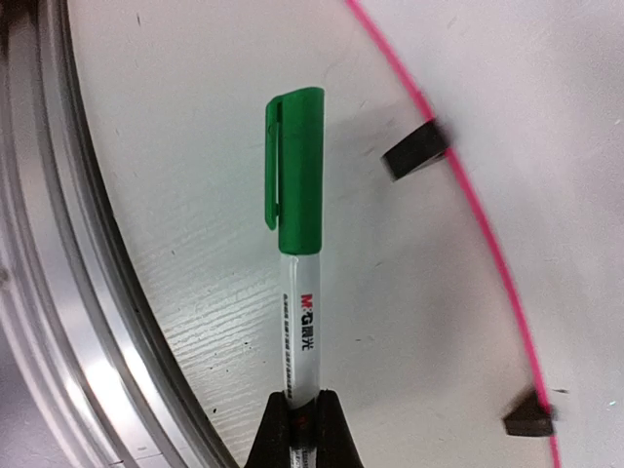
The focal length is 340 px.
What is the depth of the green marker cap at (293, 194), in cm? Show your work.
True size ≈ 3.9 cm
Edges: (292, 253), (295, 91)
Size in pixels = sqrt((295 - 292)^2 + (253 - 91)^2) = 162 px
Distance = focal length * true size / size in pixels = 340 * 3.9 / 162 = 8.2 cm
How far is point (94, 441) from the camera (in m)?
0.137
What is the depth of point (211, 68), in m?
0.156
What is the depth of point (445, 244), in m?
0.155
